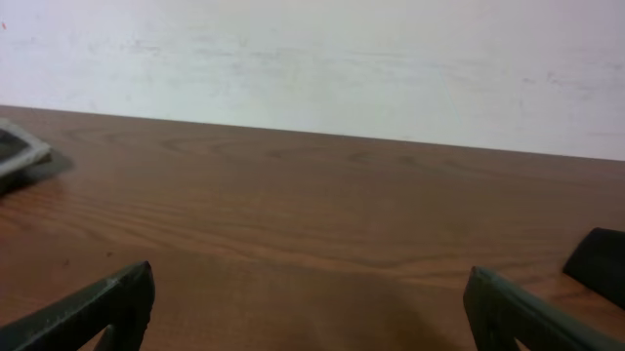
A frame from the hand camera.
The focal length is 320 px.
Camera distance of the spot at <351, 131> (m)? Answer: 0.611 meters
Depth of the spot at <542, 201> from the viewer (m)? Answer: 0.446 meters
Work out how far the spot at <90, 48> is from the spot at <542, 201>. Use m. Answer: 0.820 meters
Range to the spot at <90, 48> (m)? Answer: 0.604 meters
